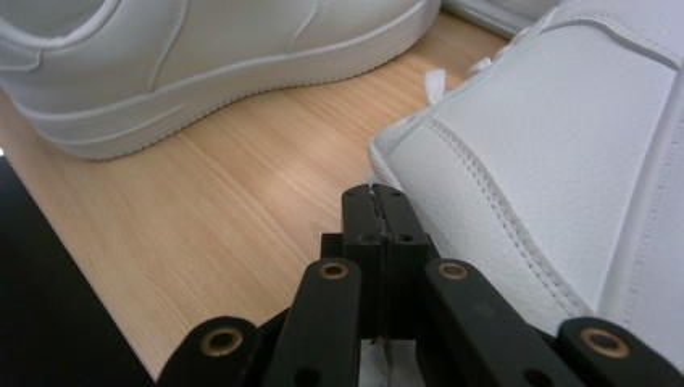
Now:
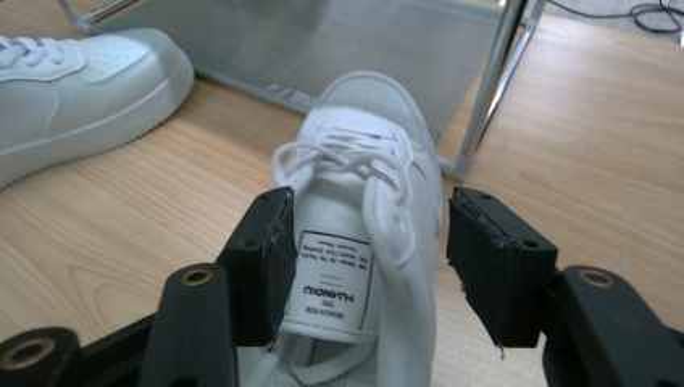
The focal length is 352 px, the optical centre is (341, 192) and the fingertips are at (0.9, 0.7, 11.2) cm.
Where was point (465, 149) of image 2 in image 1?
out of view
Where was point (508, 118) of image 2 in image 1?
out of view
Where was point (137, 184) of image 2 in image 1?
[375, 130]
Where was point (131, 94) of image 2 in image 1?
[387, 11]
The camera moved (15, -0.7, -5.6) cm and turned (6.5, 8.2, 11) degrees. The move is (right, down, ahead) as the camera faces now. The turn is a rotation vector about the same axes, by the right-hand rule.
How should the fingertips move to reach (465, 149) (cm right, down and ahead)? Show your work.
In image 1: out of view, so can't triangulate
Depth ≈ 25.3 cm
Right of the camera = (x - centre x) × depth / focal length = (465 - 341) × 25.3 / 352 = 8.9 cm
Down from the camera = (y - centre y) × depth / focal length = (149 - 192) × 25.3 / 352 = -3.1 cm
From the fingertips = (right, down, depth) - fingertips = (8.9, -3.1, 25.3) - (0.9, 0.7, 11.2) = (8.0, -3.8, 14.1) cm
Between the fingers? no
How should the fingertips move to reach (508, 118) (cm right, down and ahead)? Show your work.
In image 1: out of view, so can't triangulate
Depth ≈ 31.2 cm
Right of the camera ≈ 15.0 cm
Down from the camera ≈ -6.7 cm
From the fingertips = (right, down, depth) - fingertips = (15.0, -6.7, 31.2) - (0.9, 0.7, 11.2) = (14.1, -7.4, 20.0) cm
Between the fingers? no
